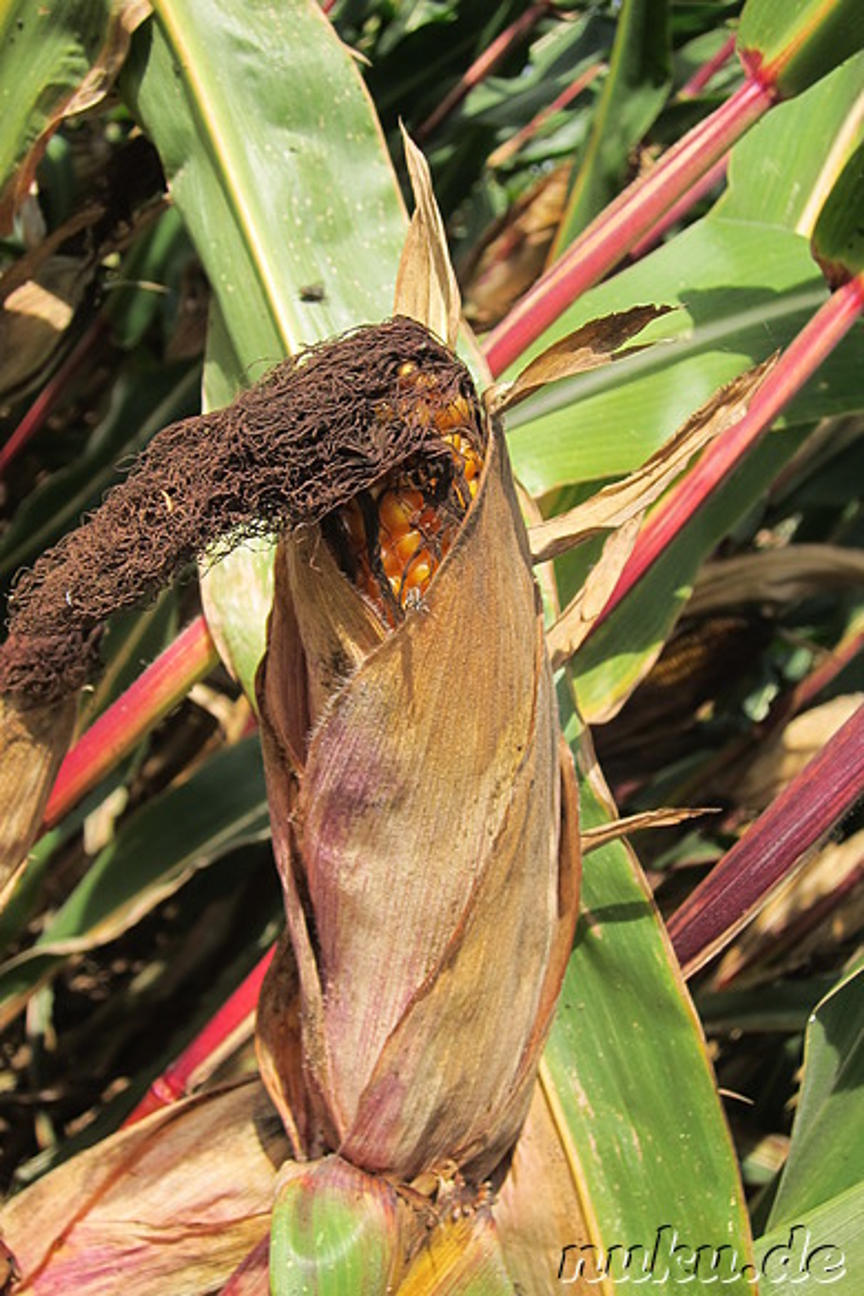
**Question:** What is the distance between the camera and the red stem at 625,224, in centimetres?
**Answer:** 57.7 cm.

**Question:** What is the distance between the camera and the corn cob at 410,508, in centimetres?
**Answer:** 42.4 cm.

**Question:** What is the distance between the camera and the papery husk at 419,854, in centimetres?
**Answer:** 43.8 cm.

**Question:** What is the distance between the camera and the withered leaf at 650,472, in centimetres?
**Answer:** 46.6 cm.

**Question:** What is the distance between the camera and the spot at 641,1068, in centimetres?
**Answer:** 51.3 cm.

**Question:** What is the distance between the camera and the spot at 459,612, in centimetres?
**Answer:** 41.7 cm.

